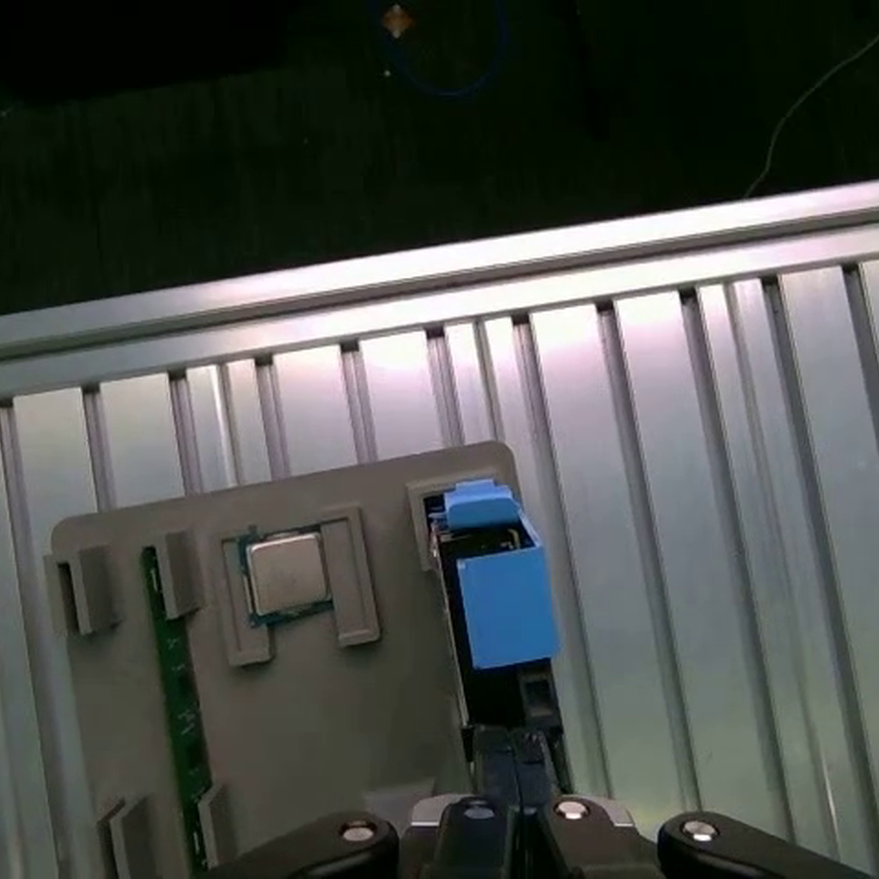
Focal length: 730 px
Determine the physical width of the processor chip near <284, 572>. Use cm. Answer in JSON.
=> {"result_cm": 3.2}
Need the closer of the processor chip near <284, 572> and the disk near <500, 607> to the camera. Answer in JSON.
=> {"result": "disk"}
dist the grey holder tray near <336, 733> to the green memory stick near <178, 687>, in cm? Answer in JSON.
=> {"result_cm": 6.8}
